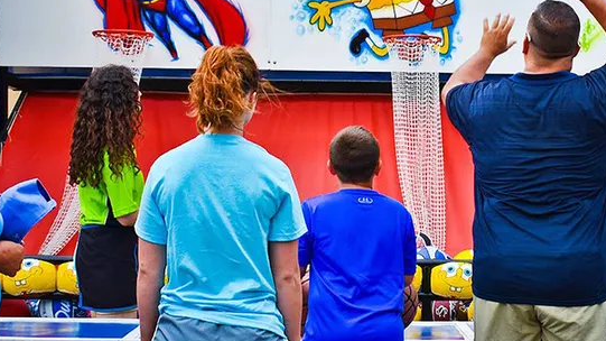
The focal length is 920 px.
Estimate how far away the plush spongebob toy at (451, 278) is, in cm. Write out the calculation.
Opposite edges: (429, 280), (471, 280)
True size: about 22.9 cm
Size in the image = 471 - 429 = 42 px
Distance from the camera = focal length * true size / size in the image = 920 * 22.9 / 42 = 501.6 cm
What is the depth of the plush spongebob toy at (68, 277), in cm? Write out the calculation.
Opposite edges: (64, 262), (69, 294)
True size: about 17.8 cm
Size in the image = sqrt((69 - 64)^2 + (294 - 262)^2) = 32 px
Distance from the camera = focal length * true size / size in the image = 920 * 17.8 / 32 = 511.8 cm
